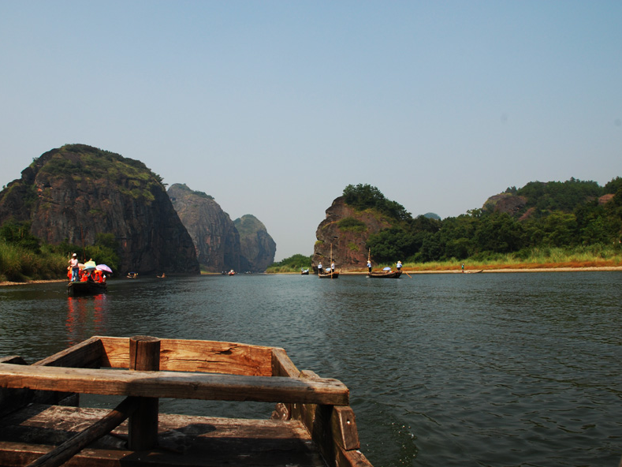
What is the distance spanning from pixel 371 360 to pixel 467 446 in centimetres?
503

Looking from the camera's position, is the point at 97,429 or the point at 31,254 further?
the point at 31,254

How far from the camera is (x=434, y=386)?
8346 mm

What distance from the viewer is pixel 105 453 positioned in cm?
326

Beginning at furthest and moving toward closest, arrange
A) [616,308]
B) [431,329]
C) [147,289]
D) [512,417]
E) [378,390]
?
[147,289] > [616,308] > [431,329] > [378,390] > [512,417]

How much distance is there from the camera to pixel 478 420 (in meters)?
6.63

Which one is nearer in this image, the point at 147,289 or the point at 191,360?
the point at 191,360

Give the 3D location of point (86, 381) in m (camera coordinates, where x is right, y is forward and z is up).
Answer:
(-1.61, 2.98, -1.06)

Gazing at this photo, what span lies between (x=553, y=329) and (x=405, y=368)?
24.5ft

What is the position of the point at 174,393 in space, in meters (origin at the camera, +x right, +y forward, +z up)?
(-0.95, 2.92, -1.12)

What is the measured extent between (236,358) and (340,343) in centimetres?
851

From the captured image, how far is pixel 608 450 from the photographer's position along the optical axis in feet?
18.2

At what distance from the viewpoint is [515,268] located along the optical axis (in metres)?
68.6

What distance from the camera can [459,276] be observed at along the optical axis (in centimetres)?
6503

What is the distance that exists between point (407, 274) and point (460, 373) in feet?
237

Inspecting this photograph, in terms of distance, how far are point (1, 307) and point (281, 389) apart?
2505cm

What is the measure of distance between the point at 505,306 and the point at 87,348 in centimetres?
2117

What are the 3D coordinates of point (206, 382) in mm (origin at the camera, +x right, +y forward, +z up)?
(-740, 2951, -1056)

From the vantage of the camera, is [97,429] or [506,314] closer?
[97,429]

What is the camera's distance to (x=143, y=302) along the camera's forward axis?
94.8ft

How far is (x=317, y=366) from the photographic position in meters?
10.2

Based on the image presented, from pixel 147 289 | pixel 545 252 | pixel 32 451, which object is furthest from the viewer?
pixel 545 252

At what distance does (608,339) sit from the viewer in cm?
1227
